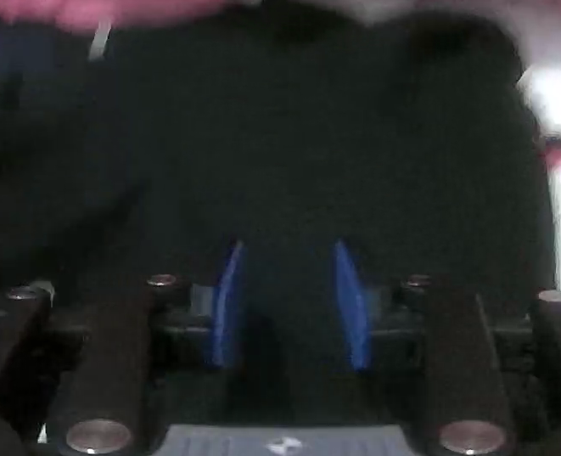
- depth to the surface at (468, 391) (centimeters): 6.9
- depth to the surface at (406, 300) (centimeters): 10.0
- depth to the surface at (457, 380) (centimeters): 7.2
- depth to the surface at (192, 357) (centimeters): 9.2
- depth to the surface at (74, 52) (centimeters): 26.6
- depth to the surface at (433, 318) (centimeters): 8.8
